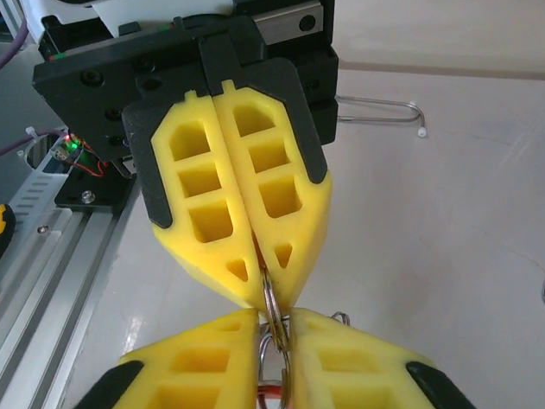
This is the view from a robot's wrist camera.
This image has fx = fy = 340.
* **depth gap pixel x=14, y=148 vs pixel x=93, y=116:** 28 cm
* **depth gap pixel x=385, y=180 vs pixel x=387, y=359:** 34 cm
* **more distant of pixel x=251, y=135 / pixel x=250, y=354:** pixel x=251, y=135
* **distance camera to pixel x=220, y=361:** 7 cm
* **pixel x=251, y=135 ↔ pixel x=14, y=148 distance:** 43 cm
* **pixel x=250, y=354 → pixel x=387, y=359 length:** 3 cm
